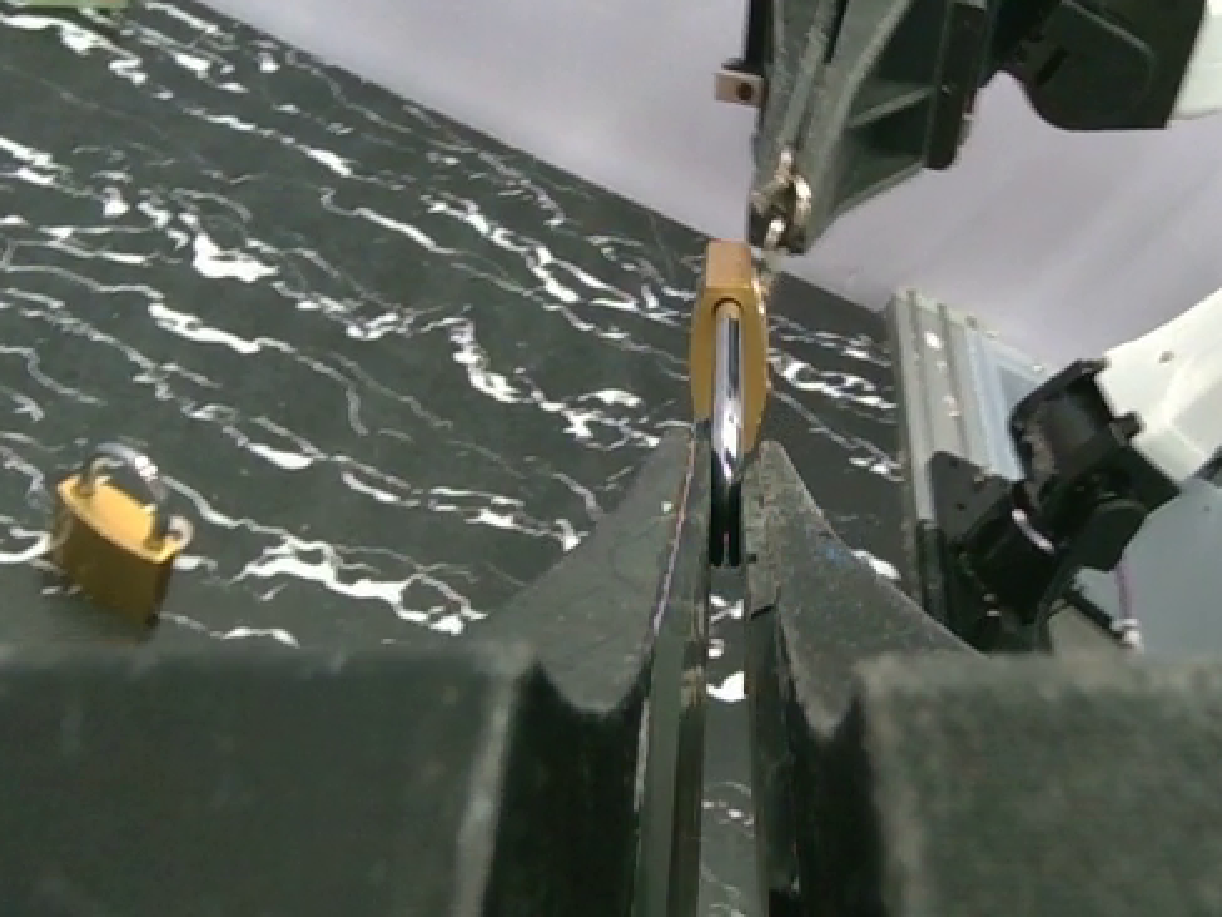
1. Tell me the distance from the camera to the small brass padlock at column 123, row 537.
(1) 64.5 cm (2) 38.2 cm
2
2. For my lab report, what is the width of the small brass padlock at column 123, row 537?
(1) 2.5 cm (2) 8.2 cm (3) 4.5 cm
3
